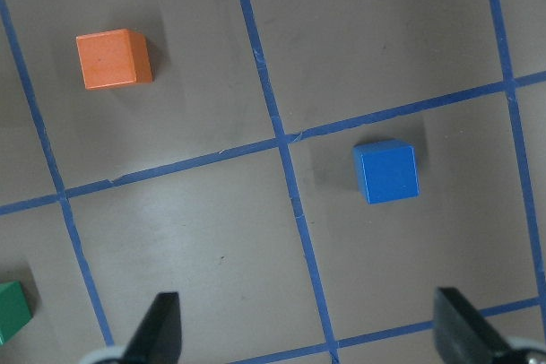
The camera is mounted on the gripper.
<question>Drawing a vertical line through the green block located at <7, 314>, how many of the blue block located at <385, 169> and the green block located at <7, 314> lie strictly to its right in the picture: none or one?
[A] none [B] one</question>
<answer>B</answer>
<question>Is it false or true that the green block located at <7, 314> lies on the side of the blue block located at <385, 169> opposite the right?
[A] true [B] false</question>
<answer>A</answer>
